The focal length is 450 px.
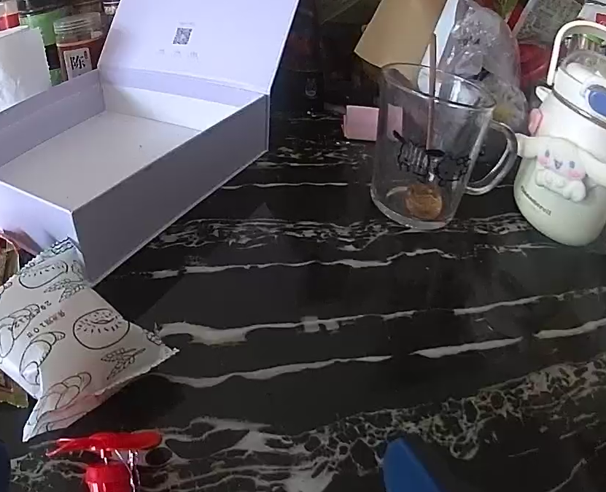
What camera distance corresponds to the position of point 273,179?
381 mm

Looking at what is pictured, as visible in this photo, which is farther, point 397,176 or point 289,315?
point 397,176

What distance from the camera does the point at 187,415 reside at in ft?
0.66

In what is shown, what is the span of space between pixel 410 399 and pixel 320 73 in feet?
1.29

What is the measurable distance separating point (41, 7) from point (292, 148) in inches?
14.37

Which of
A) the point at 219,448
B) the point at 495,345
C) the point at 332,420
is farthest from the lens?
the point at 495,345

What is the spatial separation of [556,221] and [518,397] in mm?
180

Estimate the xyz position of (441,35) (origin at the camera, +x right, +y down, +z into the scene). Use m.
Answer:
(0.144, -0.204, 0.390)

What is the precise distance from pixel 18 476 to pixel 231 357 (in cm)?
12.8

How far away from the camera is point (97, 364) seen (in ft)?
0.58

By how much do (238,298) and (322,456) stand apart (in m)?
0.11

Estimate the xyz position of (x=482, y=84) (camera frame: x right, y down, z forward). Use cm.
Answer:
(17.8, -15.6, 38.7)

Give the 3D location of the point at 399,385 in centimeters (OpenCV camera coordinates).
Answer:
(5.5, 7.3, 23.2)

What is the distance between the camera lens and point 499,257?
33.4 cm

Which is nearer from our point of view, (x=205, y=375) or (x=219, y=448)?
(x=219, y=448)

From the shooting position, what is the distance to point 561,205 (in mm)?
330

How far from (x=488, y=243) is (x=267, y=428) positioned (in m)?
0.24

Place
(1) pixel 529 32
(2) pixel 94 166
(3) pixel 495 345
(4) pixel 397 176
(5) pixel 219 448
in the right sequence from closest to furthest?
(5) pixel 219 448, (3) pixel 495 345, (4) pixel 397 176, (2) pixel 94 166, (1) pixel 529 32

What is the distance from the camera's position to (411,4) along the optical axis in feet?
1.58

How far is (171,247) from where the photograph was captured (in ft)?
0.98

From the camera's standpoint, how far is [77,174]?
36.0 centimetres

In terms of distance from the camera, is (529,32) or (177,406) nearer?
(177,406)

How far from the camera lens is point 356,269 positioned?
0.30 meters
